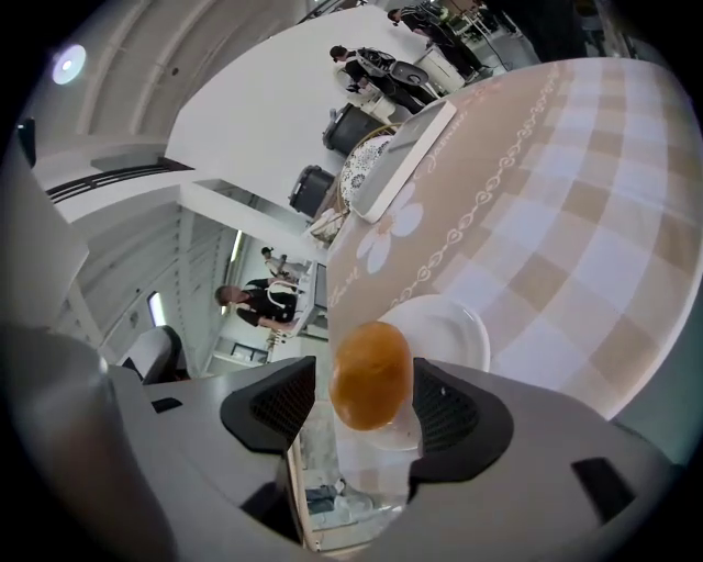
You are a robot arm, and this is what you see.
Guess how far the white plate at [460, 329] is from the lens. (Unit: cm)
~10.8 cm.
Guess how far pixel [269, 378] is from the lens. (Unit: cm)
~6.2 cm.
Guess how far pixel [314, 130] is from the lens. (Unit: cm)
~173.0 cm.
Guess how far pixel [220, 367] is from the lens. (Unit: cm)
~360.9 cm.
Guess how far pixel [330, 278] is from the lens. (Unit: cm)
~44.1 cm.
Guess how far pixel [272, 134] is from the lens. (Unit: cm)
~165.3 cm.
